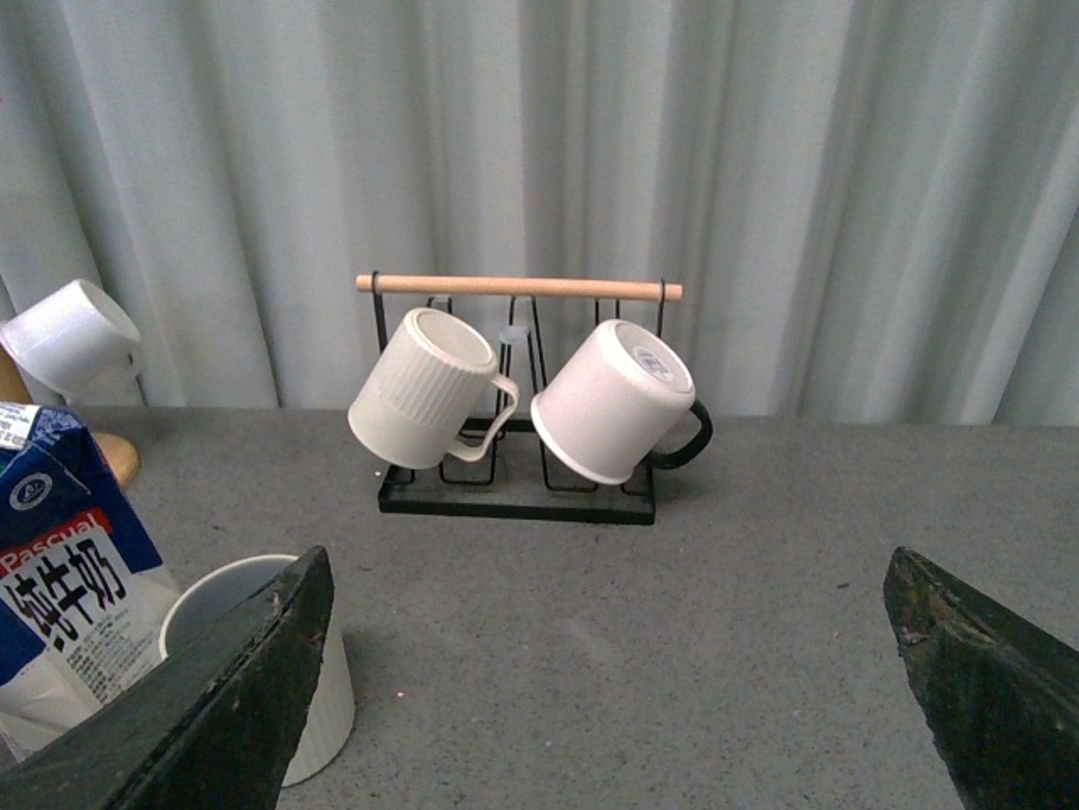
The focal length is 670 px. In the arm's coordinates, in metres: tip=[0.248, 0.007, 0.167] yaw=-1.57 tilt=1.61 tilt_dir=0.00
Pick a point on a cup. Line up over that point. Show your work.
Cup: pixel (435, 367)
Going straight down, the gripper lands: below the image
Error right in the image ≈ -0.084 m
Error up in the image ≈ 0.344 m
Image right, in the arm's axes = (cos(yaw), sin(yaw)) = (cos(-1.57), sin(-1.57)) = (0.001, -1.000)
Image up, in the arm's axes = (-sin(yaw), cos(yaw)) = (1.000, 0.001)
Move = error right × image right + error up × image up = -0.084 × (0.001, -1.000) + 0.344 × (1.000, 0.001) = (0.344, 0.084) m
New position = tip + move = (0.248, 0.007) + (0.344, 0.084) = (0.592, 0.091) m
Distance to move = √(0.344² + 0.084²) = 0.354 m
Lined up before the move (within 0.02 m)? 0.354 ≥ 0.02, so no
